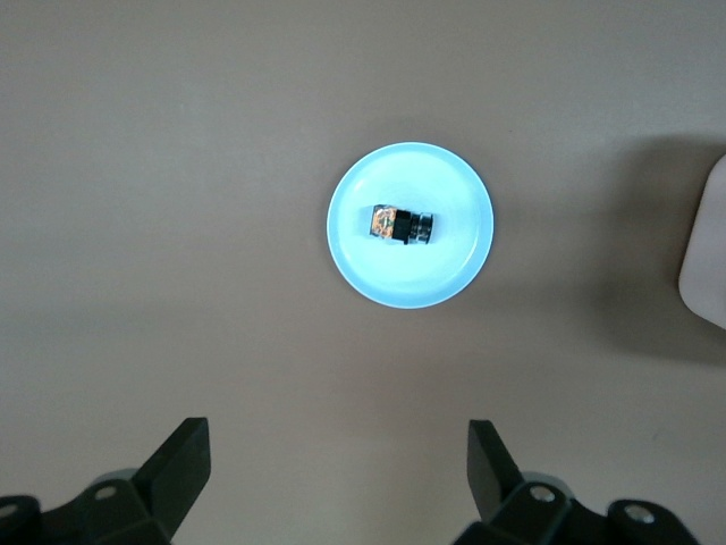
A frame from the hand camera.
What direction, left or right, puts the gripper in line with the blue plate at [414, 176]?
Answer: right
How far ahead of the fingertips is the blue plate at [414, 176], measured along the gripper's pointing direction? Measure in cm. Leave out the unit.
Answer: 34.2
